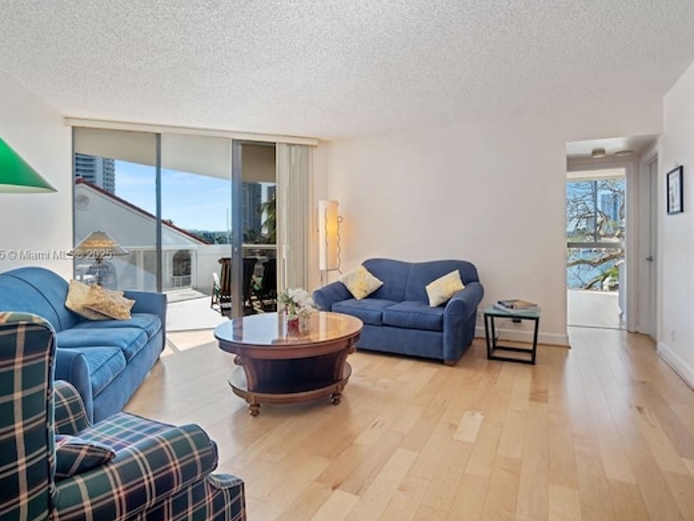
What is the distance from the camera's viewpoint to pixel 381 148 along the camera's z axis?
16.8 feet

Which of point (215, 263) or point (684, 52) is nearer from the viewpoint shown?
point (684, 52)

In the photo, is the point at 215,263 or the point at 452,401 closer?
the point at 452,401

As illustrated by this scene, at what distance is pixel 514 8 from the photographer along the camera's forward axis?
2.29 metres

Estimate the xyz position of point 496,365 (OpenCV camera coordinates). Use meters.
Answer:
(1.38, 0.97, 3.54)

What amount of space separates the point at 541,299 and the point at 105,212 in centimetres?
511

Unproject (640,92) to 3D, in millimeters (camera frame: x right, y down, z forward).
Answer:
(2806, -1606, 3556)

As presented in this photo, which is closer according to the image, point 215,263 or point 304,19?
point 304,19

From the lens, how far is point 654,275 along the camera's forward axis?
4.33 meters

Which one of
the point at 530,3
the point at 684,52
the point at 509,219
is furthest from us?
the point at 509,219

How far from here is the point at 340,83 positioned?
348 centimetres

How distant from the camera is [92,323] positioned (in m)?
3.33

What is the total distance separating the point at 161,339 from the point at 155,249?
1504 mm

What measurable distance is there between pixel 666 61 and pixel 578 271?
4.62 metres

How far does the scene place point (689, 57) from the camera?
9.32ft

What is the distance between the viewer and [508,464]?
1985 mm

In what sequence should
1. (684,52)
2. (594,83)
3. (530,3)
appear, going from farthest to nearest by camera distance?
(594,83), (684,52), (530,3)

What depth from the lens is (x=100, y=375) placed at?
93.8 inches

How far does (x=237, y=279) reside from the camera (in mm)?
5289

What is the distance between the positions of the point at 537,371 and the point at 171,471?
3.14m

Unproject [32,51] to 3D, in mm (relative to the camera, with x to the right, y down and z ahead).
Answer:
(-2284, -1530, 2973)

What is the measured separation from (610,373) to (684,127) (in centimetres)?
216

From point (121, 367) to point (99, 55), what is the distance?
7.50 ft
